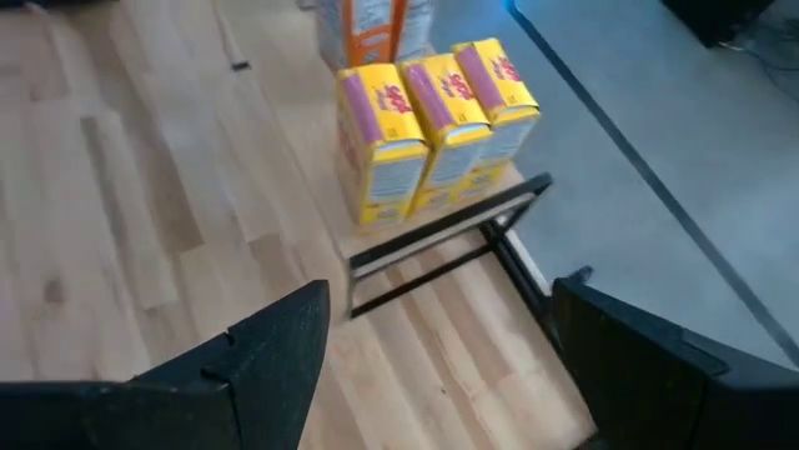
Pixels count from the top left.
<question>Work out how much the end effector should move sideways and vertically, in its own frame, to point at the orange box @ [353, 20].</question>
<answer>54 millimetres left, then 97 millimetres up</answer>
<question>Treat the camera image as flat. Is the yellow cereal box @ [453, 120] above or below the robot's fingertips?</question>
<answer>above</answer>
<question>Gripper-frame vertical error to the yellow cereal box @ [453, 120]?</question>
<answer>27 millimetres up</answer>
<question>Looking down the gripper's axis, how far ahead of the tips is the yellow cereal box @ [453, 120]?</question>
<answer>172 millimetres</answer>
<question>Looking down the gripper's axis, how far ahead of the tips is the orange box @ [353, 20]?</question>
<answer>270 millimetres</answer>
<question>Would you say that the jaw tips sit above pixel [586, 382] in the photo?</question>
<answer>yes</answer>
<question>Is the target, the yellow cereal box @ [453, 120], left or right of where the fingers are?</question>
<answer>right</answer>
